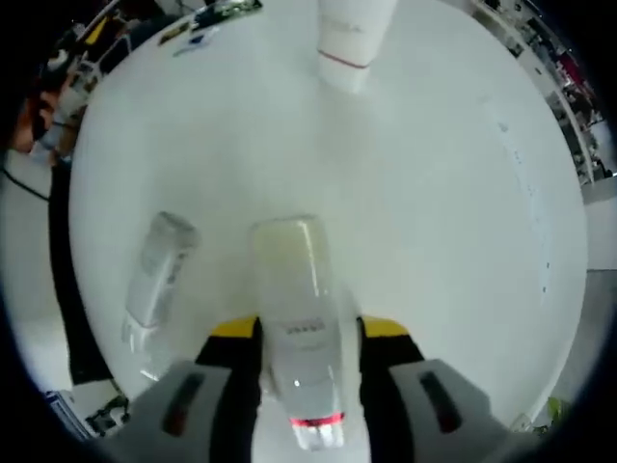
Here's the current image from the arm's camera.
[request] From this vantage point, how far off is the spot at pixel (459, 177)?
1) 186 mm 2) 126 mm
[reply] 2
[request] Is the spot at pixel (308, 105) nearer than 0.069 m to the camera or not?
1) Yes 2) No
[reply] 2
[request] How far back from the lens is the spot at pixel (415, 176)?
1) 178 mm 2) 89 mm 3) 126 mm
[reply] 3
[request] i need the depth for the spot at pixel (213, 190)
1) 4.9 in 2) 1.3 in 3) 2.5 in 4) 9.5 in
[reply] 1
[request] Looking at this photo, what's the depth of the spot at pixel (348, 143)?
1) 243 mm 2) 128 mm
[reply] 2
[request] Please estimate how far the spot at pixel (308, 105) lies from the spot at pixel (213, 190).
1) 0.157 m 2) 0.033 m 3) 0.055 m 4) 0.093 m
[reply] 4
